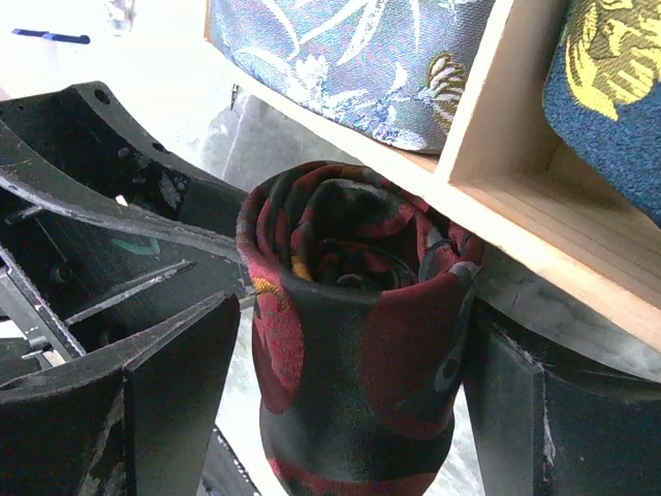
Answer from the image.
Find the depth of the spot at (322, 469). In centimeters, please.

Approximately 11.4 cm

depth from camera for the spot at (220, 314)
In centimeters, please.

Approximately 13.5 cm

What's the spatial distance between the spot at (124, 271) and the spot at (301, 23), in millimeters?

Approximately 110 mm

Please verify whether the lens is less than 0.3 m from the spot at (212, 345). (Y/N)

Y

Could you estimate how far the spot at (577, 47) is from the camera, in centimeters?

Approximately 6.9 cm

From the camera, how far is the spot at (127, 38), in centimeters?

Approximately 33.7 cm

